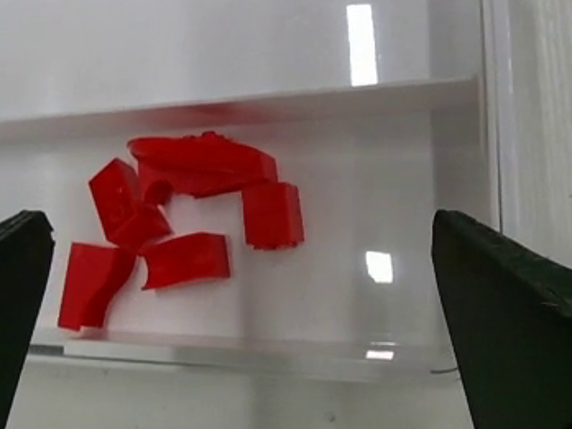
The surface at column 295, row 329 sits 22.4 cm from the camera.
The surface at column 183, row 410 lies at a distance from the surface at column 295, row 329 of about 5.6 cm.
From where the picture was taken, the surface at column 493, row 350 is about 11.5 cm away.
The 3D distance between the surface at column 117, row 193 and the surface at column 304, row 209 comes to 7.0 cm.
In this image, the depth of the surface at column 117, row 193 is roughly 23.5 cm.
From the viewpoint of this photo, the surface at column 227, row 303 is 23.2 cm away.
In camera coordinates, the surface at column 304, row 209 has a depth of 22.6 cm.
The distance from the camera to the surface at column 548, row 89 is 21.4 cm.
